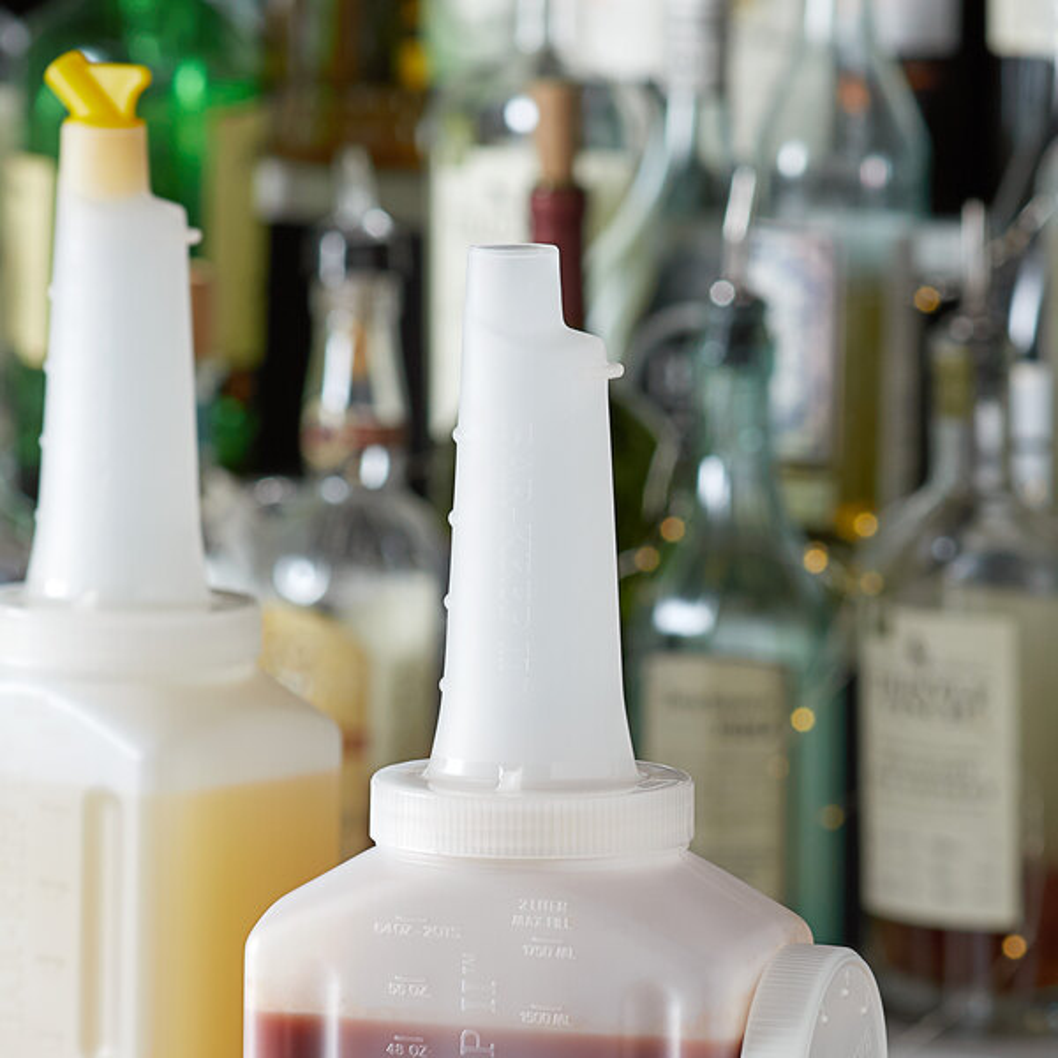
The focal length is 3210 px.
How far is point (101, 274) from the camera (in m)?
0.973
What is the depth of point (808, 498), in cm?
155.2
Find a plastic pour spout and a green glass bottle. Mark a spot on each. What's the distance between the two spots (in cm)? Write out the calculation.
Plastic pour spout: at (531, 605), depth ≈ 90.1 cm
Green glass bottle: at (745, 642), depth ≈ 142.1 cm
Gap in the image plane ≈ 9.9 cm
Depth gap = 142.1 − 90.1 = 52.0 cm
Straight-line distance = √(gap in the image plane² + depth gap²) = √(9.9² + 52.0²) = 52.9 cm
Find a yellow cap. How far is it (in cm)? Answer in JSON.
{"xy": [97, 90], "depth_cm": 96.8}
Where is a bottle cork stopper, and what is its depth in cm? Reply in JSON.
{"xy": [556, 129], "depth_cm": 131.7}
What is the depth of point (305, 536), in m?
1.515
